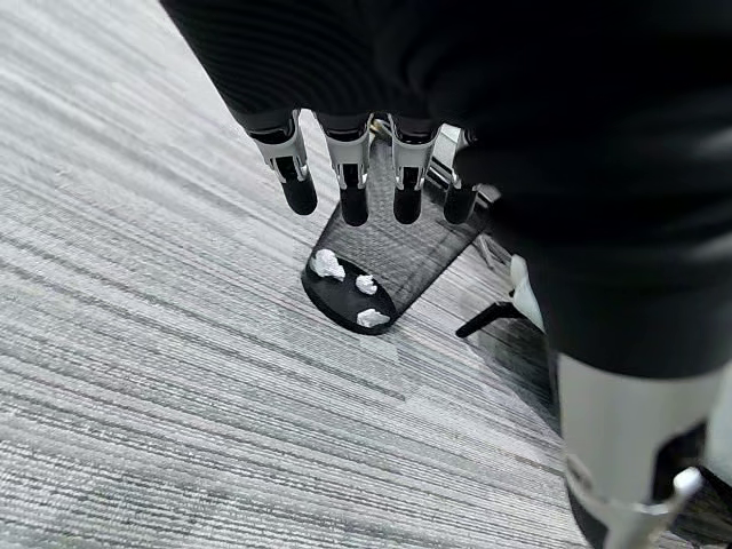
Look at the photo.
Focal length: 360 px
Tell me the distance from the camera to pixel (668, 333). In cm, please. 6.5
For this image, determine the depth of pixel (278, 144). In cm, please. 13.1
Looking at this photo, would you say pixel (183, 223) is nearer to the camera than pixel (685, 357)? True or false? false
Tell me the distance from the viewpoint to pixel (660, 411). In cm, please. 7.2
From the camera, how far is pixel (585, 367)? In cm, please. 7.5
From this vantage point, how far off is pixel (291, 364)? In cm, please. 39.4
